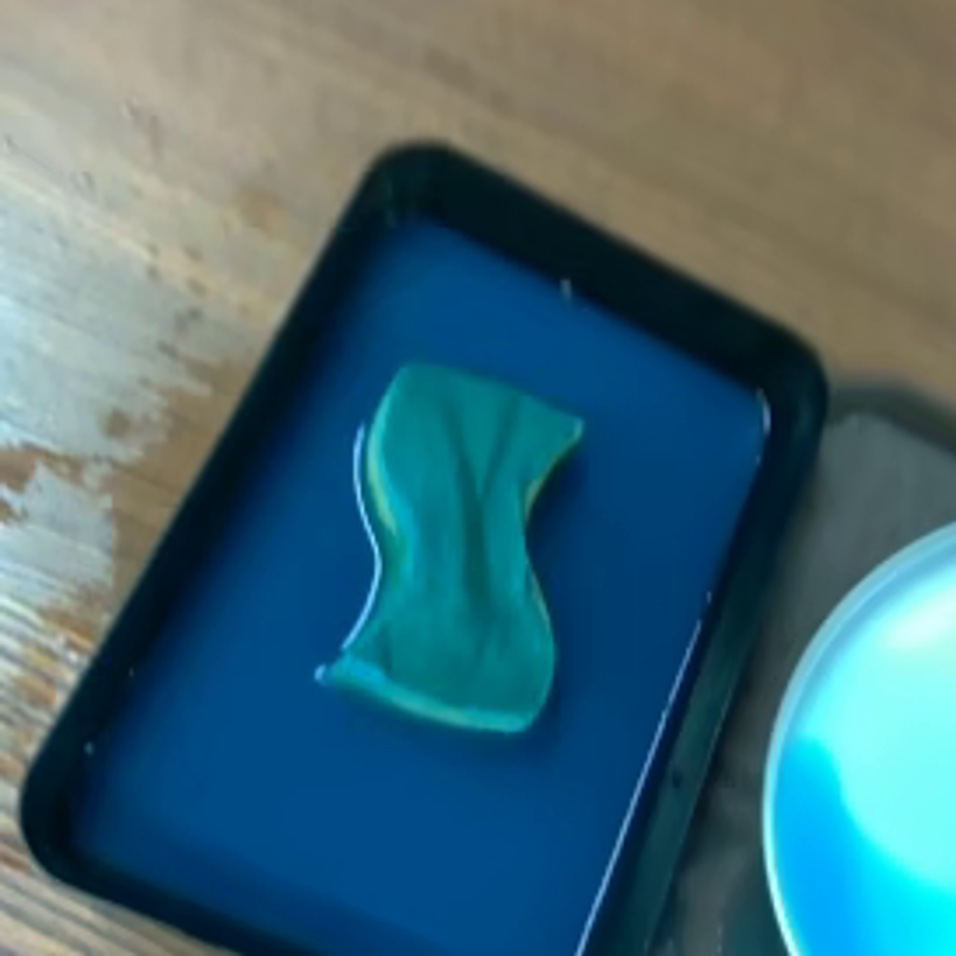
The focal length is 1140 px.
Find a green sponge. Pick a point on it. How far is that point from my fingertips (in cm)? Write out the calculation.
Where the fingertips would meet: at (549, 926), depth ~ 9.5 cm
Green sponge: at (463, 446), depth ~ 38.1 cm
Forward = object depth - fingertip depth = 38.1 - 9.5 = 28.6 cm
Right of the fingertips ~ -3.2 cm
Down from the fingertips ~ -6.0 cm
Total distance = sqrt(forward**2 + right**2 + down**2) = sqrt(28.6**2 + (-3.2)**2 + (-6.0)**2) = 29.4 cm
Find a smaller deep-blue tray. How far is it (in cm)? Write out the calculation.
Location: (414, 859)
Opposite edges: (196, 485), (713, 743)
Size in pixels = sqrt((713 - 196)**2 + (743 - 485)**2) = 578 px
Actual size ~ 19.3 cm
Distance = focal length * actual size / size in pixels = 1140 * 19.3 / 578 = 38.1 cm
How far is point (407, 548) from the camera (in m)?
0.368
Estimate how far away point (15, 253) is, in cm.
38.7
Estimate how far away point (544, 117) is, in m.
0.465
